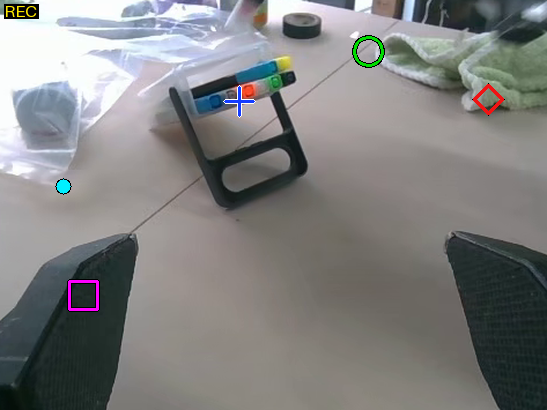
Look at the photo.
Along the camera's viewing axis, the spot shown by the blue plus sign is 0.334 meters out.
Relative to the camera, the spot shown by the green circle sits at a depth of 0.599 meters.
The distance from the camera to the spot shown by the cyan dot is 0.344 meters.
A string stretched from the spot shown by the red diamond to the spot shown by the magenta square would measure 0.469 meters.
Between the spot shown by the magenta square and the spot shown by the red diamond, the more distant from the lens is the spot shown by the red diamond.
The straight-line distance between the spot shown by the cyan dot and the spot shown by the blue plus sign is 0.152 meters.
